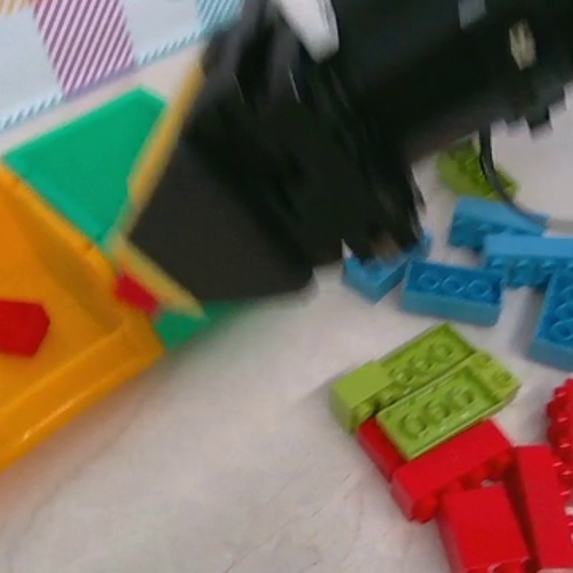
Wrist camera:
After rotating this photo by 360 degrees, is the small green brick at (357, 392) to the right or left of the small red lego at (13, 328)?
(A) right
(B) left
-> (A) right
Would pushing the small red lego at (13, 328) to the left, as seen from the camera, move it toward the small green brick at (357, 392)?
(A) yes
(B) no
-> (B) no
